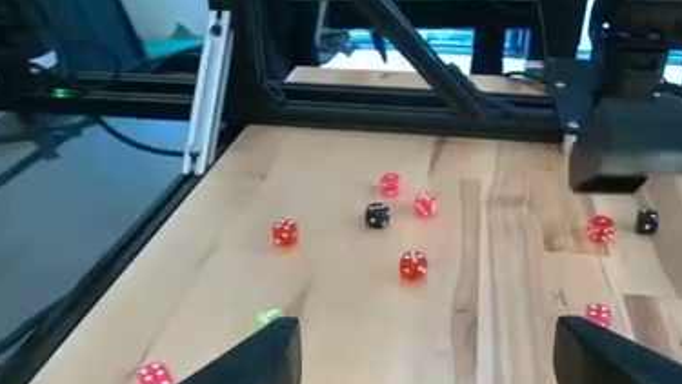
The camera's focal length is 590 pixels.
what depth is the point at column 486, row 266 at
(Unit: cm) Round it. 38 cm.
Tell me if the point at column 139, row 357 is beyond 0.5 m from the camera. No.
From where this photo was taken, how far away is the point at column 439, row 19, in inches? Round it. 34 in.
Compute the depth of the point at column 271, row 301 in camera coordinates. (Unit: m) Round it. 0.35 m.
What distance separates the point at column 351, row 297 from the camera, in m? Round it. 0.35 m.
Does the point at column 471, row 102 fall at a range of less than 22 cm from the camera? No.
